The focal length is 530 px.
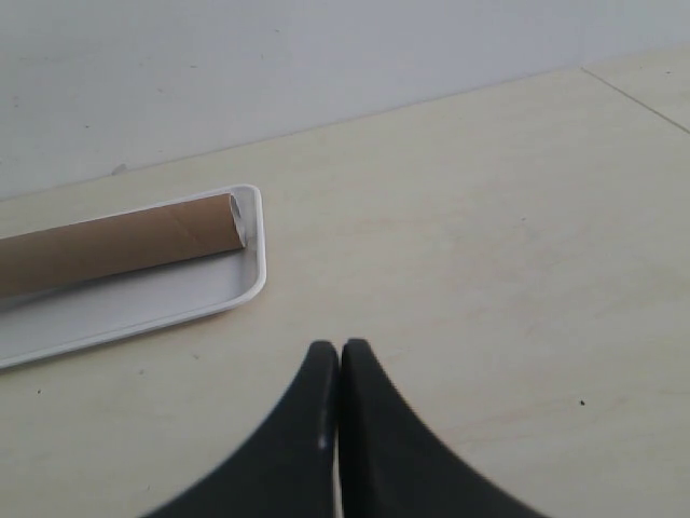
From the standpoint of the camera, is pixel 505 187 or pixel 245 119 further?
pixel 245 119

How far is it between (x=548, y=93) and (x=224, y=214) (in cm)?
43.7

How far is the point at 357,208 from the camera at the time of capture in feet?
1.711

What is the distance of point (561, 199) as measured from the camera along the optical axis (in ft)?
1.544

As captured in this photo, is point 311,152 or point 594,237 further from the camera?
point 311,152

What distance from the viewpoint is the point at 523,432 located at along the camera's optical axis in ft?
0.975

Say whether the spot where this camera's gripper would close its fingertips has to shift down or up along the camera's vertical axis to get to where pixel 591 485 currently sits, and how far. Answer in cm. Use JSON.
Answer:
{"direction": "down", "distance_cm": 9.2}

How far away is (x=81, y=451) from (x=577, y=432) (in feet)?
0.989

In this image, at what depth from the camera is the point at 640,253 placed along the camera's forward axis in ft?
1.305

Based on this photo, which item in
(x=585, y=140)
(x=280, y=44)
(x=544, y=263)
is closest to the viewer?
(x=544, y=263)

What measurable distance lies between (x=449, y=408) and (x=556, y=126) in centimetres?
38.5

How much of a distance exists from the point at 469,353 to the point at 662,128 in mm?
354

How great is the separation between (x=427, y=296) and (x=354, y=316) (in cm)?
5.7

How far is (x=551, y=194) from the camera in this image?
1.573ft

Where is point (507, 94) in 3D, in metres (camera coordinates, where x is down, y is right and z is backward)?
(-0.182, 0.209, -0.681)

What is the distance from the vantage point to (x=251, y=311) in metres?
0.423

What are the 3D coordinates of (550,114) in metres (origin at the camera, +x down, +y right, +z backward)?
(-0.140, 0.236, -0.611)

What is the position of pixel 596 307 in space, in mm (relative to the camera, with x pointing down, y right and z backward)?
(47, 171, -362)

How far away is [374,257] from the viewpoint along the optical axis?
451mm

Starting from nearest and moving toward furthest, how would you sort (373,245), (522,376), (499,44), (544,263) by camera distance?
(522,376) → (544,263) → (373,245) → (499,44)

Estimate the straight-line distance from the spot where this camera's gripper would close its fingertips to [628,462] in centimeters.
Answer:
22.7

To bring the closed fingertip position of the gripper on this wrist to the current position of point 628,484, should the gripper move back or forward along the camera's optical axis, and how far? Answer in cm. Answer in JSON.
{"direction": "forward", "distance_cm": 14.5}

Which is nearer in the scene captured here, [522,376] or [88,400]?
[522,376]

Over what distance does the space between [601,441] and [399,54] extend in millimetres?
508

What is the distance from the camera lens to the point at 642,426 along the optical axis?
28.8 centimetres

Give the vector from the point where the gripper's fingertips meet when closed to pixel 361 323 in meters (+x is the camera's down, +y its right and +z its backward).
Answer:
(0.031, 0.014, -0.269)

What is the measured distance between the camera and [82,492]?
12.58 inches
